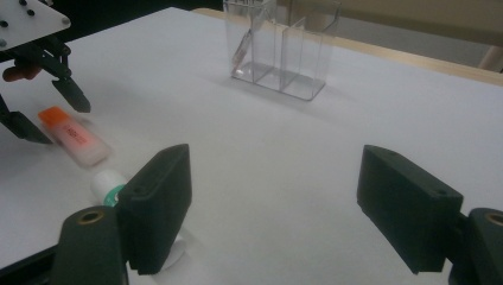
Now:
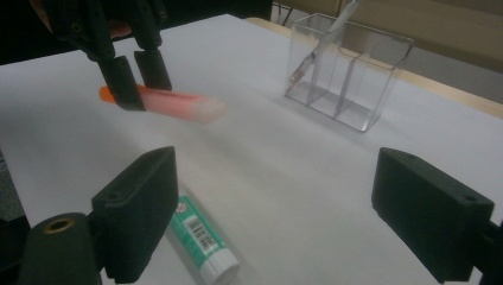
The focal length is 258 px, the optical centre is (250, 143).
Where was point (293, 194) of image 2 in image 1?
[243, 168]
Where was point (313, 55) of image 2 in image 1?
[250, 32]
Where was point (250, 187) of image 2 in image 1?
[200, 168]
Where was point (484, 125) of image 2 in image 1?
[421, 79]
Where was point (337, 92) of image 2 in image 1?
[278, 65]
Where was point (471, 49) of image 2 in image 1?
[418, 16]
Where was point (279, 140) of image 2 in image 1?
[227, 120]
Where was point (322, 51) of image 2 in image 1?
[257, 27]
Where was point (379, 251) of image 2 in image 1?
[326, 206]
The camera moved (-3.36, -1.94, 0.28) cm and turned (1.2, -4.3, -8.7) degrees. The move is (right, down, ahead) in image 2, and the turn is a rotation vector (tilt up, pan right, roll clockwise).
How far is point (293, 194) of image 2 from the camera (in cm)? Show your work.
In image 1: (243, 168)
Lens distortion: small
Corrected for the turn = (243, 168) rotated by (-1.2, 4.3, 8.7) degrees = (258, 174)
Parallax in x = 258 − 293 = -35 px
Pixels from centre = 258 − 250 = 8 px
Depth = (focal length × move right − pixels from centre × move ahead) / parallax = (258 × (-3.36) − 8 × 0.28) / (-35) = (-866.88 − 2.24) / (-35) = -869.12 / (-35) = 24.8 cm
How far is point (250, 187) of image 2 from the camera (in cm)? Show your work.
In image 1: (200, 168)
Lens distortion: small
Corrected for the turn = (200, 168) rotated by (-1.2, 4.3, 8.7) degrees = (216, 167)
Parallax in x = 216 − 250 = -34 px
Pixels from centre = 216 − 250 = -34 px
Depth = (focal length × move right − pixels from centre × move ahead) / parallax = (258 × (-3.36) − (-34) × 0.28) / (-34) = (-866.88 − (-9.52)) / (-34) = -857.36 / (-34) = 25.2 cm
